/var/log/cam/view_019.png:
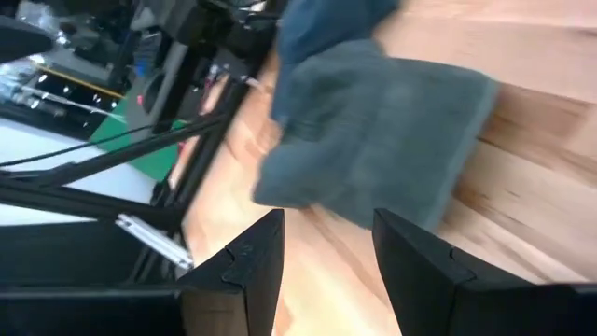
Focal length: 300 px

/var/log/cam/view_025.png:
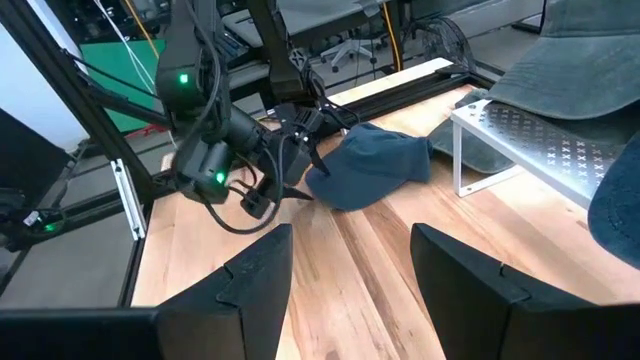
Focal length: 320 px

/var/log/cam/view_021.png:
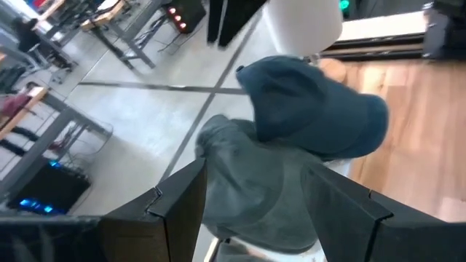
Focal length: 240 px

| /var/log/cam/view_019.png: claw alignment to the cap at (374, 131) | Right: 4.4 centimeters, up: 0.0 centimeters |
